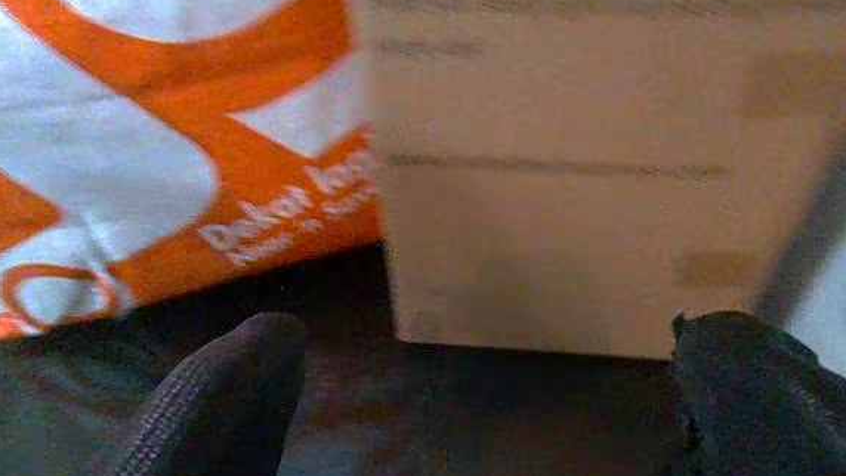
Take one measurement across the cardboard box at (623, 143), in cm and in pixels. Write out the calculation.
Actual size ≈ 16.2 cm
Edge pixels: (377, 143), (842, 143)
Size in the image = 842 - 377 = 465 px
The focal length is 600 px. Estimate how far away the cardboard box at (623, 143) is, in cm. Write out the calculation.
Depth = focal length × actual size / size in the image = 600 × 16.2 / 465 = 20.9 cm
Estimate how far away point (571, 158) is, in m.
0.216
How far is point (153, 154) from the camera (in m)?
0.264
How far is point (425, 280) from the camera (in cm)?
27.7
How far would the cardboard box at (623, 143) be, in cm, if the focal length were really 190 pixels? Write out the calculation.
Depth = focal length × actual size / size in the image = 190 × 16.2 / 465 = 6.6 cm
